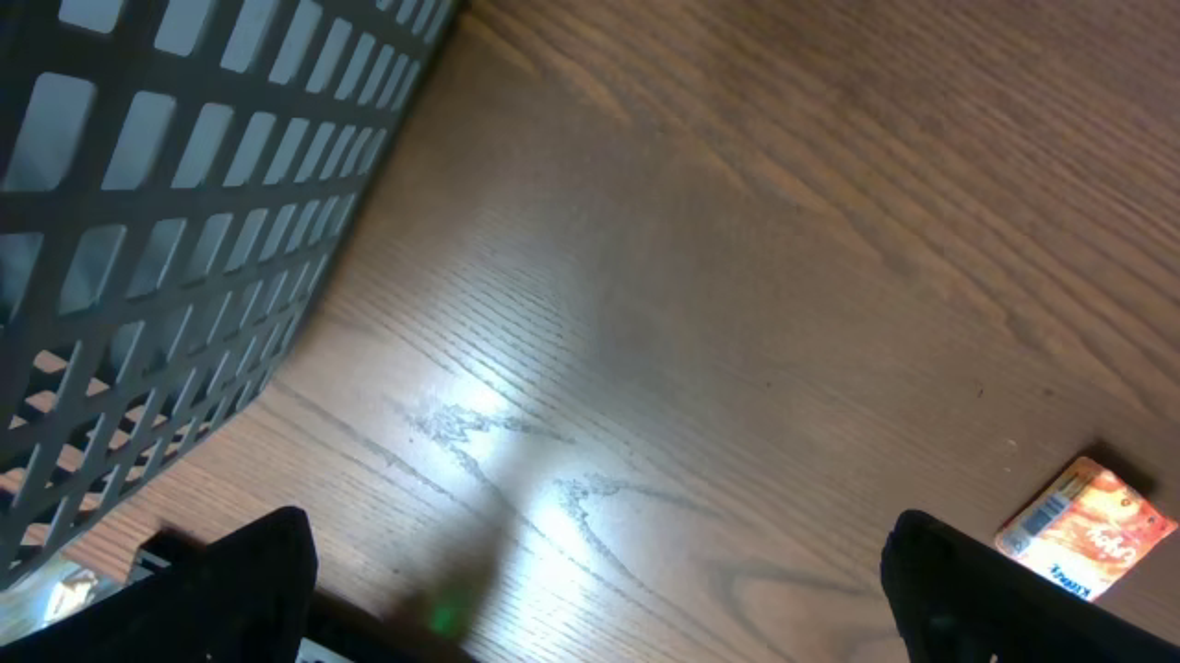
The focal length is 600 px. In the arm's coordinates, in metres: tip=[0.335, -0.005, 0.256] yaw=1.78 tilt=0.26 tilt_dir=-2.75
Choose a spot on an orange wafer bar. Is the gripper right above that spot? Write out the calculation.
Orange wafer bar: pixel (1088, 527)
Going straight down, the gripper lands at: (613, 299)
Offset right in the image: about 0.278 m
Offset up in the image: about -0.124 m
Image right, in the arm's axes = (cos(yaw), sin(yaw)) = (cos(1.78), sin(1.78)) = (-0.208, 0.978)
Image up, in the arm's axes = (-sin(yaw), cos(yaw)) = (-0.978, -0.208)
Move = offset right * image right + offset up * image up = 0.278 * (-0.208, 0.978) + (-0.124) * (-0.978, -0.208) = (0.063, 0.298) m
New position = tip + move = (0.335, -0.005) + (0.063, 0.298) = (0.398, 0.293) m
Distance to move = sqrt(0.063^2 + 0.298^2) = 0.305 m
Lined up (within 0.02 m)? 0.305 >= 0.02, so no
